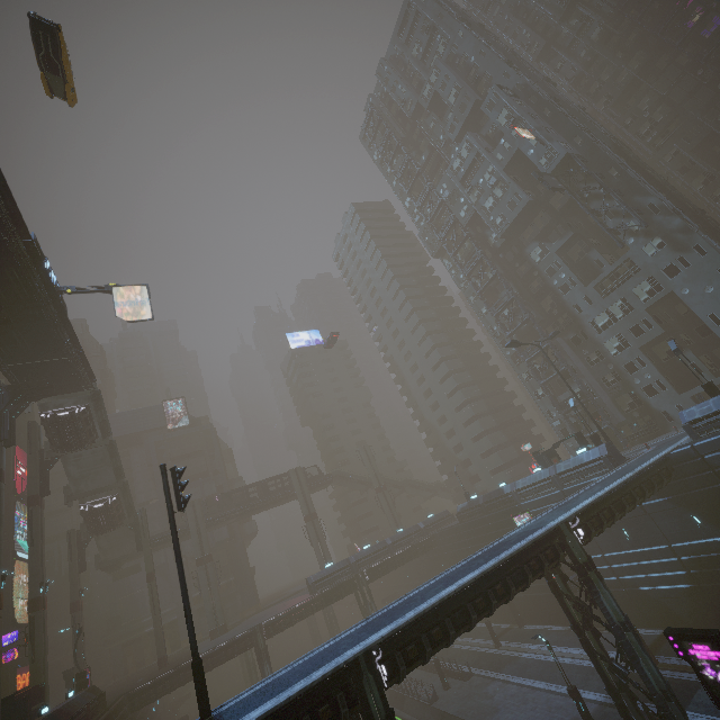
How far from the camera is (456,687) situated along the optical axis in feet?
115

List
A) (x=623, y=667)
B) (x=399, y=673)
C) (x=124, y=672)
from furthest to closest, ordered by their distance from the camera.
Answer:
(x=124, y=672) → (x=623, y=667) → (x=399, y=673)

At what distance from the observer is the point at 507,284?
50062 mm

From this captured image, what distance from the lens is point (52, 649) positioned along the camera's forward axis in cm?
5925

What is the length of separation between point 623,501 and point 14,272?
41.6m

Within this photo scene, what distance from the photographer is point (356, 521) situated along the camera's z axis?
259 feet

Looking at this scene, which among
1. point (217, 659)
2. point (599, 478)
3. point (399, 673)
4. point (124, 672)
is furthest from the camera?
point (124, 672)

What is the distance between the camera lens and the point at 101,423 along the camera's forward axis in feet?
127

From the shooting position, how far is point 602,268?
42.8 meters

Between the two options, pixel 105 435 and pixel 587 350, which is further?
pixel 587 350

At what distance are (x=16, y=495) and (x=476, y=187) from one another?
7282 centimetres

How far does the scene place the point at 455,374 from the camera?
222 feet

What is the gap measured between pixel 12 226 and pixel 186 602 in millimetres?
23132

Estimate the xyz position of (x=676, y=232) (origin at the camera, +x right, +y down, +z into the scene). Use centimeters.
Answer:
(3106, -1252, 3531)

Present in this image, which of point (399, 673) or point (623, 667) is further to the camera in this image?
point (623, 667)

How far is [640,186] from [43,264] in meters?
53.2

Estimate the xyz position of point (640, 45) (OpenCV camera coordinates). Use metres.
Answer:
(42.54, -47.66, 54.56)

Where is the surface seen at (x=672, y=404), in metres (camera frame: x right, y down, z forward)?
(32.84, 4.68, 37.88)

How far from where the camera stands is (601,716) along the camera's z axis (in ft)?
76.6

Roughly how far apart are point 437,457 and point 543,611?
115 ft

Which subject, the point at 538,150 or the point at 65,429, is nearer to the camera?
the point at 65,429

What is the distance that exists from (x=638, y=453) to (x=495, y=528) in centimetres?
1788

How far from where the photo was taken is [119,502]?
147ft
